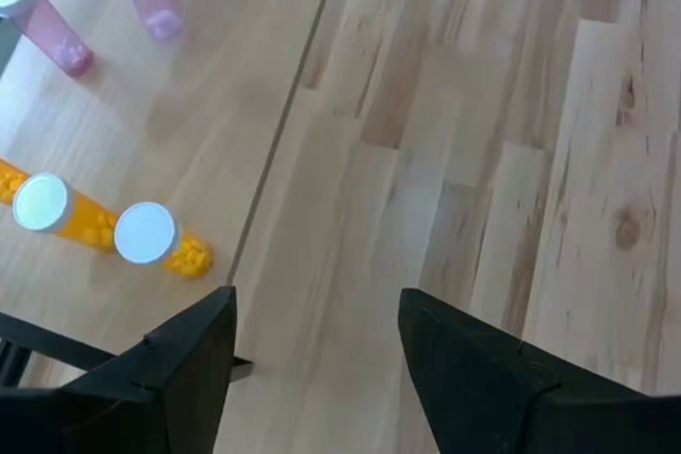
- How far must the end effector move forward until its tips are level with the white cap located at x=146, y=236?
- roughly 6.3 centimetres
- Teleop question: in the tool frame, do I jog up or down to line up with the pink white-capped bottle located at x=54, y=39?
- up
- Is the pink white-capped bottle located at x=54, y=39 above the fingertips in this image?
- yes
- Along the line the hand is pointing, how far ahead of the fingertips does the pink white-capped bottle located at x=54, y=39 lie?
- roughly 17.6 centimetres
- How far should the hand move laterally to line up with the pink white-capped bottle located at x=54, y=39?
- left 15.0 centimetres
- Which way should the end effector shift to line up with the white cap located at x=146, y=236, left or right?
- left
